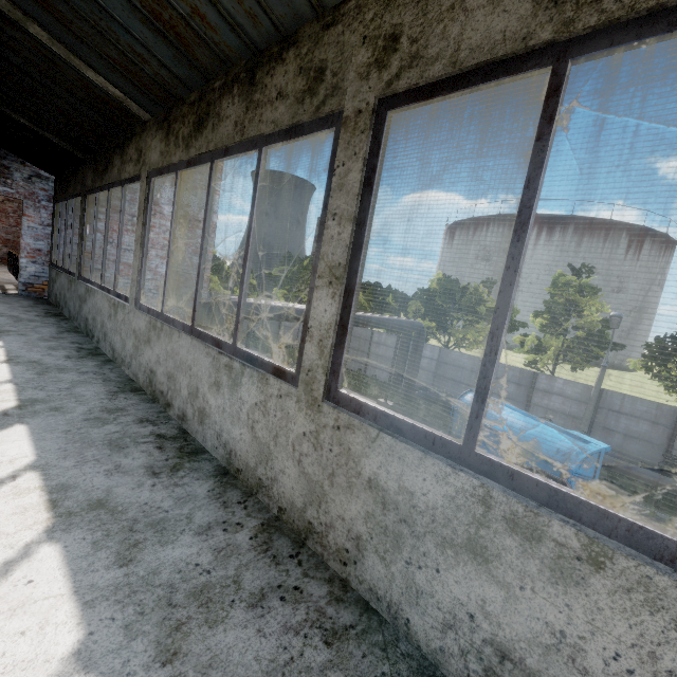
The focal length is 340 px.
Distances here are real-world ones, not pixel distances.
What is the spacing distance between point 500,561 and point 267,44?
123 inches

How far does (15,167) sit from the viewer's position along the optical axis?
7.56 m

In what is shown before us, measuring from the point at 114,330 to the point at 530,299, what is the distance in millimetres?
85229

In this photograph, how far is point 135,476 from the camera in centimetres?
220

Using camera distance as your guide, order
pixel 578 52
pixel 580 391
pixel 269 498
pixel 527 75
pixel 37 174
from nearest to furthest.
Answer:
pixel 578 52 → pixel 527 75 → pixel 269 498 → pixel 37 174 → pixel 580 391

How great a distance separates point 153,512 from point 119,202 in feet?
32.1

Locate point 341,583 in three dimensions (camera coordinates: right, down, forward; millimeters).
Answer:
(13, 1205, 1665)

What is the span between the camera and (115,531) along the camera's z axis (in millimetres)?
1734

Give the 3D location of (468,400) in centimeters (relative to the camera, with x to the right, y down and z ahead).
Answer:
(574, 274, 1499)

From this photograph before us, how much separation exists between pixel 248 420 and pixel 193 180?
10323 millimetres

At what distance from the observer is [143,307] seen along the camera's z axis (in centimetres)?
381

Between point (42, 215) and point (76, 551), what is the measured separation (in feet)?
31.3

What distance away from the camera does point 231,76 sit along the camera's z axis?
2551mm

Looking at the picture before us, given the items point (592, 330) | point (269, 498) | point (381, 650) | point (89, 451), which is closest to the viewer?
point (381, 650)

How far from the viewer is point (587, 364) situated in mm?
21766

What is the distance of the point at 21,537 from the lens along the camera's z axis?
1601mm

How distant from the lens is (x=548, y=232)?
73.8 m

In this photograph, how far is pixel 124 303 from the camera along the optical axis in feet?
13.9

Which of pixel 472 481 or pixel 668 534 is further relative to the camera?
pixel 472 481

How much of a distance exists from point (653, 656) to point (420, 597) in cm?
74

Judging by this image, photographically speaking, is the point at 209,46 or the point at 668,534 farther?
the point at 209,46

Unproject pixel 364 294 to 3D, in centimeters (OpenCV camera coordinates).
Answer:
(260, -441, 3397)

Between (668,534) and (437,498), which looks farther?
(437,498)
